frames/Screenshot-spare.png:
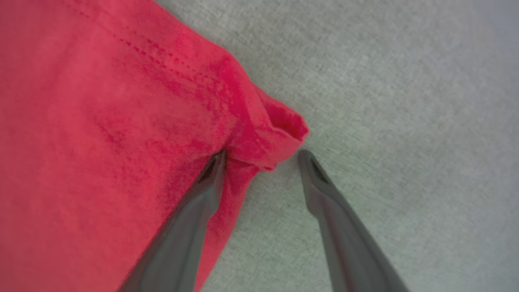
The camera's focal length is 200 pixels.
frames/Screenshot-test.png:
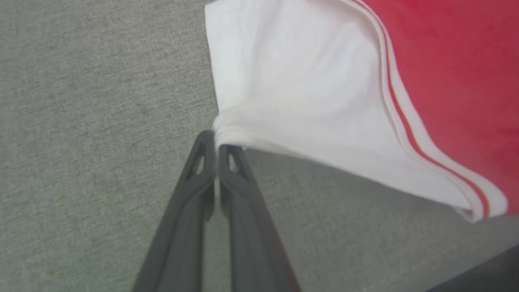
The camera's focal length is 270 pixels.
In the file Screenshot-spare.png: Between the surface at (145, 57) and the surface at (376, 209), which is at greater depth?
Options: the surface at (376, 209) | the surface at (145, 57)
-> the surface at (376, 209)
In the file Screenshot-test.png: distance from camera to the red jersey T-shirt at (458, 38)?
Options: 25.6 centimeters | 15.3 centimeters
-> 15.3 centimeters
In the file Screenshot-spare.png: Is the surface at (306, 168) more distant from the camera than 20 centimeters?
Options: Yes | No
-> No
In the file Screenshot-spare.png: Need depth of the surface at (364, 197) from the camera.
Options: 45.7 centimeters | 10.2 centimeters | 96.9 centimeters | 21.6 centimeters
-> 10.2 centimeters
